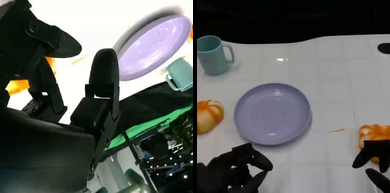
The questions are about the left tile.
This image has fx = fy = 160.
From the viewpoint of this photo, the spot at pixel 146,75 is 53.5 cm away.
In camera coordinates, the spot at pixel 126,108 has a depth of 100.3 cm.
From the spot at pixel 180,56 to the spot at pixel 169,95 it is 59.4 cm.
